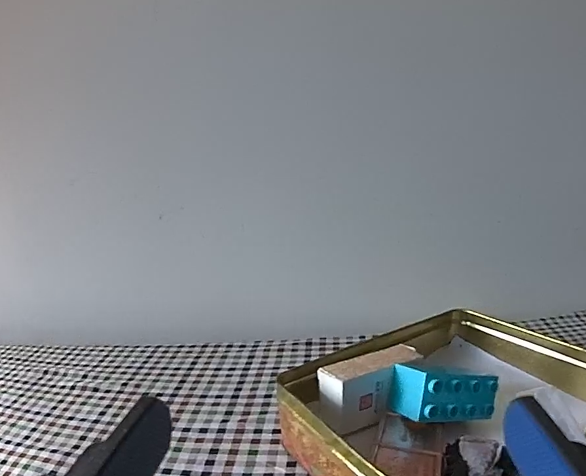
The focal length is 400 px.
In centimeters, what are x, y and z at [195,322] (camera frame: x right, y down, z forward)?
(-11.9, 10.0, 47.9)

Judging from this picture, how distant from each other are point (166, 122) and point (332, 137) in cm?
18.5

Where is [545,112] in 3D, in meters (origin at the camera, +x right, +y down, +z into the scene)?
(0.304, -0.164, 0.420)

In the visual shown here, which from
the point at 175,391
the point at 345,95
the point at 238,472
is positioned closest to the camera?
the point at 238,472

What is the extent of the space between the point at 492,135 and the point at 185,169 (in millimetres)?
351

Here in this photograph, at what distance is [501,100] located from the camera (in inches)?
16.51

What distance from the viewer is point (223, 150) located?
43.8 centimetres

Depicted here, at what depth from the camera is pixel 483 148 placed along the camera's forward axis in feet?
1.416

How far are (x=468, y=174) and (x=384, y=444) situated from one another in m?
0.328

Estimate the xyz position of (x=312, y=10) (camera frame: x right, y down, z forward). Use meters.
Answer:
(0.015, -0.254, 0.406)

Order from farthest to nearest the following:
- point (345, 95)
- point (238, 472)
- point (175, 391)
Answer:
1. point (345, 95)
2. point (175, 391)
3. point (238, 472)

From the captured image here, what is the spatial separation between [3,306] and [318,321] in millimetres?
450

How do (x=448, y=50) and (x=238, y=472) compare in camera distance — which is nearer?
(x=238, y=472)

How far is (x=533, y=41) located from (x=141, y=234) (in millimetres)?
529

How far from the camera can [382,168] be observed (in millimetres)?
440

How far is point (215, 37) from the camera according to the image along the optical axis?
16.27 inches

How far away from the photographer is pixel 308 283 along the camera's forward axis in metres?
0.465

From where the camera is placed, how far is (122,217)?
45.3 cm

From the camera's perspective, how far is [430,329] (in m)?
0.347

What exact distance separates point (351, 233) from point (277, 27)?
9.70 inches

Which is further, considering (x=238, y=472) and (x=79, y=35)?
(x=79, y=35)

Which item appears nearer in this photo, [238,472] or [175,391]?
[238,472]

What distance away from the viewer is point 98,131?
43.4 cm
